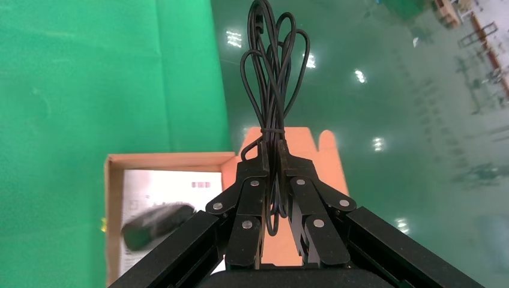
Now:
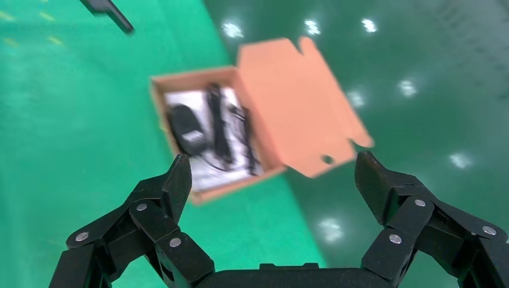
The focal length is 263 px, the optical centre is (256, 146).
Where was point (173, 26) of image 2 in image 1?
[166, 65]
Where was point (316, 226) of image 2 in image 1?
out of view
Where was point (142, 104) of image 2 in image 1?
[84, 185]
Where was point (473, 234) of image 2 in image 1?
on the gripper
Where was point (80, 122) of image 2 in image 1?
out of view
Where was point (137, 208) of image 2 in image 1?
on the gripper
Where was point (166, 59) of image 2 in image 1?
[142, 114]
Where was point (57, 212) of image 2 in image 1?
out of view
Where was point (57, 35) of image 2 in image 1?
out of view
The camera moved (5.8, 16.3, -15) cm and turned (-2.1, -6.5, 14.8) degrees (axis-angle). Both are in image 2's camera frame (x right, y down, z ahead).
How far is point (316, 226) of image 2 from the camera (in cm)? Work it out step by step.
Match in image 1: out of view, so can't triangulate
Depth by eye ≈ 52.6 cm
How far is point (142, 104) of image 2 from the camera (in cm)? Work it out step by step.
Match in image 1: (84, 185)
Lens distortion: small
With the camera's turn undone = (84, 185) rotated by (2.1, 6.5, -14.8) degrees = (138, 209)
Disparity in y = 209 - 104 = 105 px
Pixels from centre = 209 - 146 = 63 px
Depth = (focal length × move down - pixels from centre × move ahead) / disparity = (263 × 16.3 - 63 × (-15)) / 105 = (4286.9 - (-945)) / 105 = 5231.9 / 105 = 49.8 cm
